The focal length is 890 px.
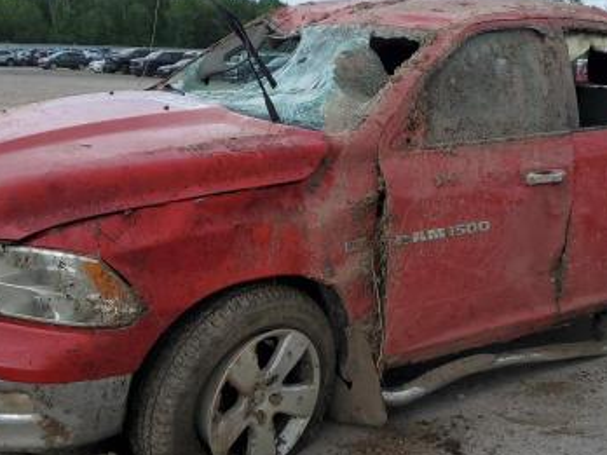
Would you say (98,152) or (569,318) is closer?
(98,152)

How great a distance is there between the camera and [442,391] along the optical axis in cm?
408

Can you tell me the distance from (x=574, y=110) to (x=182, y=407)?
7.16ft

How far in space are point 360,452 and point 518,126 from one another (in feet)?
4.92

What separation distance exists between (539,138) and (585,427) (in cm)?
126

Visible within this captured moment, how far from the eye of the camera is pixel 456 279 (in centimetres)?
353

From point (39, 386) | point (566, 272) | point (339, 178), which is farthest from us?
point (566, 272)

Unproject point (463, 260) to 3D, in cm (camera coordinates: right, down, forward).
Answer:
(64, 13, 352)

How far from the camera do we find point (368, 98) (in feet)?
11.3

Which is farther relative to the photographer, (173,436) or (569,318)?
(569,318)

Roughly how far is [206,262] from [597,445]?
72.7 inches

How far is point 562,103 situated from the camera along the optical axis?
3870 millimetres

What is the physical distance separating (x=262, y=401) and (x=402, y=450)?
71 cm

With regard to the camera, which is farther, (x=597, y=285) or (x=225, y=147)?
(x=597, y=285)

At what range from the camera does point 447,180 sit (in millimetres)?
3425

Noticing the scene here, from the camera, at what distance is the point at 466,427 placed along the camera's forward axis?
371 centimetres

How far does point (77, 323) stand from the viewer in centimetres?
271

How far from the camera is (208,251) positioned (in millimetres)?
2884

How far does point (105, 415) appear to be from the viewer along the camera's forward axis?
9.30ft

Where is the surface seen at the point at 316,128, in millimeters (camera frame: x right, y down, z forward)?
(51, -373, 3360)

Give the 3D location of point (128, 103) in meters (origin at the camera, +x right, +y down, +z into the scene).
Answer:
(-0.74, -0.52, 3.82)

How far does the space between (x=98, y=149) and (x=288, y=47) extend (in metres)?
1.46

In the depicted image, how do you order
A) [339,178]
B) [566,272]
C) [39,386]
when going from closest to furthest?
[39,386]
[339,178]
[566,272]
